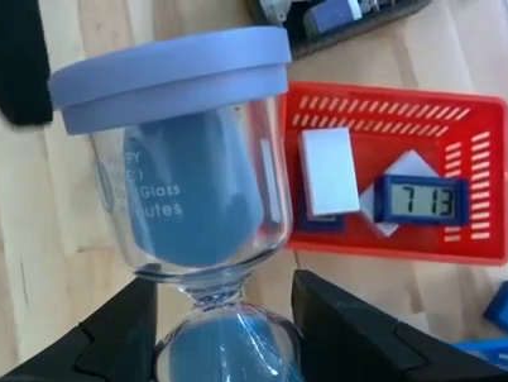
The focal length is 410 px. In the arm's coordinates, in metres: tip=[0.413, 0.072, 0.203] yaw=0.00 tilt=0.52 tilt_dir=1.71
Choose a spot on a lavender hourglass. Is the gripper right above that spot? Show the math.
Lavender hourglass: at (185, 151)
Where the gripper would land: (233, 294)
Gap right in the image ≈ -0.008 m
Gap up in the image ≈ 0.022 m
Image right, in the arm's axes = (cos(yaw), sin(yaw)) = (cos(0.00), sin(0.00)) = (1.000, 0.000)
Image up, in the arm's axes = (-sin(yaw), cos(yaw)) = (0.000, 1.000)
Move = gap right * image right + gap up * image up = -0.008 * (1.000, 0.000) + 0.022 * (0.000, 1.000) = (-0.008, 0.022) m
New position = tip + move = (0.413, 0.072) + (-0.008, 0.022) = (0.405, 0.094) m
Length of the move = sqrt((-0.008)^2 + 0.022^2) = 0.023 m
Lined up (within 0.02 m)? 0.023 >= 0.02, so no
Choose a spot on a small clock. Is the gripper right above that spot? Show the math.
Small clock: at (418, 200)
Where the gripper would land: (233, 294)
Gap right in the image ≈ 0.136 m
Gap up in the image ≈ 0.064 m
Image right, in the arm's axes = (cos(yaw), sin(yaw)) = (cos(0.00), sin(0.00)) = (1.000, 0.000)
Image up, in the arm's axes = (-sin(yaw), cos(yaw)) = (0.000, 1.000)
Move = gap right * image right + gap up * image up = 0.136 * (1.000, 0.000) + 0.064 * (0.000, 1.000) = (0.136, 0.064) m
New position = tip + move = (0.413, 0.072) + (0.136, 0.064) = (0.549, 0.136) m
Length of the move = sqrt(0.136^2 + 0.064^2) = 0.150 m
Lined up (within 0.02 m)? 0.150 >= 0.02, so no
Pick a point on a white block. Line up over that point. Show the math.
White block: at (332, 171)
Where the gripper would land: (233, 294)
Gap right in the image ≈ 0.075 m
Gap up in the image ≈ 0.084 m
Image right, in the arm's axes = (cos(yaw), sin(yaw)) = (cos(0.00), sin(0.00)) = (1.000, 0.000)
Image up, in the arm's axes = (-sin(yaw), cos(yaw)) = (0.000, 1.000)
Move = gap right * image right + gap up * image up = 0.075 * (1.000, 0.000) + 0.084 * (0.000, 1.000) = (0.075, 0.084) m
New position = tip + move = (0.413, 0.072) + (0.075, 0.084) = (0.488, 0.156) m
Length of the move = sqrt(0.075^2 + 0.084^2) = 0.113 m
Lined up before the move (within 0.02 m)? 0.113 >= 0.02, so no
